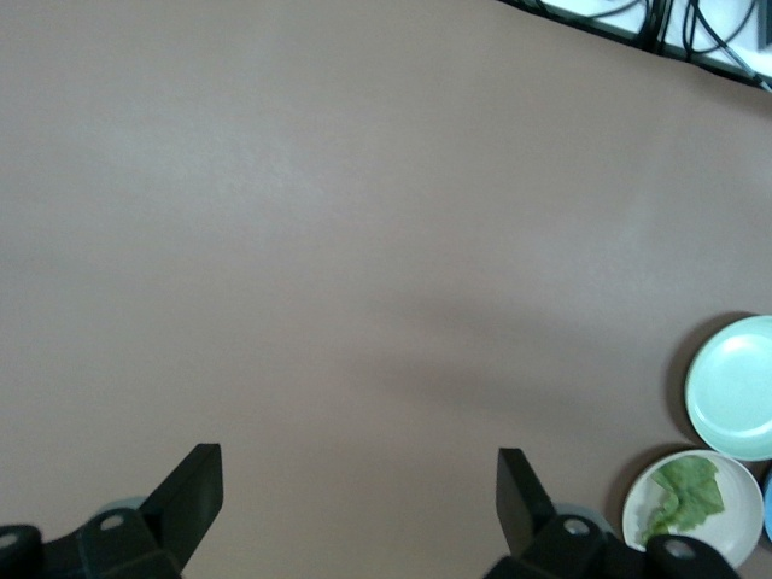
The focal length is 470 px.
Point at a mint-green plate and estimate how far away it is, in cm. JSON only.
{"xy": [730, 373], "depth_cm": 62.7}
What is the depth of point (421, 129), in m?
0.581
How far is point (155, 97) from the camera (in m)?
0.560
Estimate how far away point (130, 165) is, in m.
0.568
